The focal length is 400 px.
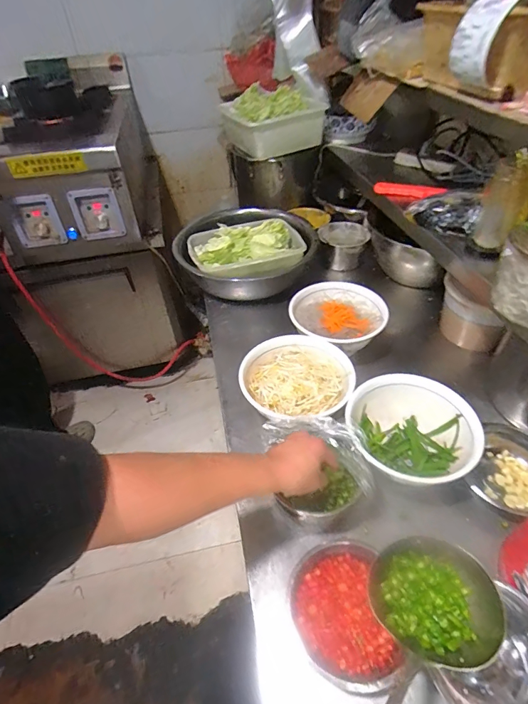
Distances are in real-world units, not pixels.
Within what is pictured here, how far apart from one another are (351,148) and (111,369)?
1.354 meters

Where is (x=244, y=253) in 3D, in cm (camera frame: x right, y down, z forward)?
(-5.4, -27.0, 108.9)

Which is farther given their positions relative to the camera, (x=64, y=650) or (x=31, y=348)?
(x=31, y=348)

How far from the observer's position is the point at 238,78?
5.383 feet

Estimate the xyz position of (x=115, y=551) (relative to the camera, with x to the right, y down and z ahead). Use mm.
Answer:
(-522, 702, 1397)

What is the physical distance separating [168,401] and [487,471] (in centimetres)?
148.4

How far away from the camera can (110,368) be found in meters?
1.837

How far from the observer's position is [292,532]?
24.81 inches

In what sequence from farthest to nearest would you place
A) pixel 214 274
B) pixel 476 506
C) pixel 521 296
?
pixel 214 274 → pixel 476 506 → pixel 521 296

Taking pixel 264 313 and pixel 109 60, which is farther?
pixel 109 60

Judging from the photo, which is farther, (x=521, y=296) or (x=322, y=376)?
(x=322, y=376)

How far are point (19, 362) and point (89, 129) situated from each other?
1.045 meters

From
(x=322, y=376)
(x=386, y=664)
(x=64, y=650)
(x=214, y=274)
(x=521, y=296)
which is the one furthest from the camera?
(x=64, y=650)

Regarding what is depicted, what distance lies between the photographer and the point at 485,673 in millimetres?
512

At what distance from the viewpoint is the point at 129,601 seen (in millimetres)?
1301

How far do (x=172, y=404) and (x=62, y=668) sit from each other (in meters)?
1.011

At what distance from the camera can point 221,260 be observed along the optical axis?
3.514ft

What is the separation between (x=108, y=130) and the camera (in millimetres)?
1293

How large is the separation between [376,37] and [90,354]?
1.547m

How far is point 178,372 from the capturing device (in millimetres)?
2028

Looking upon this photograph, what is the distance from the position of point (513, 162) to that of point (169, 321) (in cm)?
137.8

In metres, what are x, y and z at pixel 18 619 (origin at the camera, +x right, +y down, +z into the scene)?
(-0.781, 0.851, 1.266)

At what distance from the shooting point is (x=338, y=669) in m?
0.479
